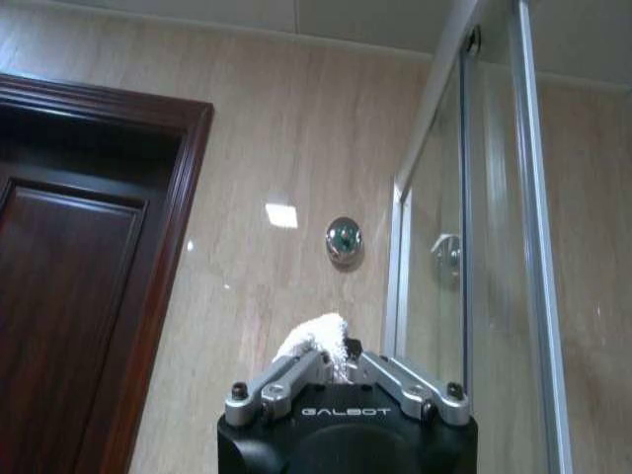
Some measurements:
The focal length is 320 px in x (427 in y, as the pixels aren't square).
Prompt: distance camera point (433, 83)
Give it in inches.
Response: Its depth is about 23.4 inches.

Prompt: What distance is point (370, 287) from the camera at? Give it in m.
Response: It's about 0.764 meters away.

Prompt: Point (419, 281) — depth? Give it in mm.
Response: 742 millimeters, roughly.

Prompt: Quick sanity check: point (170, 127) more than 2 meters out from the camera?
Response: no

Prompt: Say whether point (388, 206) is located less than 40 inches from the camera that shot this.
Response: yes

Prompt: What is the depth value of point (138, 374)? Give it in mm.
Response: About 701 millimeters.

